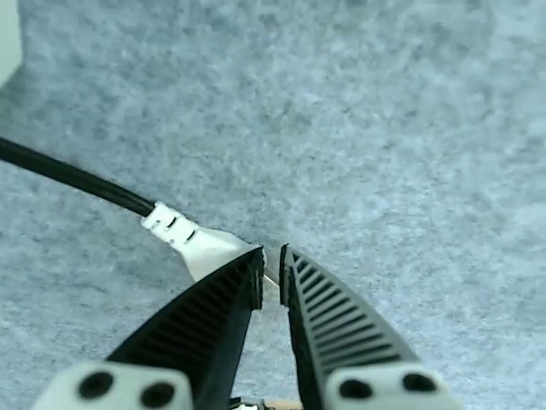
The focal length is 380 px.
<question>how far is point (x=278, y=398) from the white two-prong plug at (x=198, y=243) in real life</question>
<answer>around 142 millimetres</answer>
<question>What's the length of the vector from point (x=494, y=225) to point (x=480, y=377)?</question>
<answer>around 126 millimetres</answer>
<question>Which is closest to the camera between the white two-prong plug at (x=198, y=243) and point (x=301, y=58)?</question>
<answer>point (x=301, y=58)</answer>
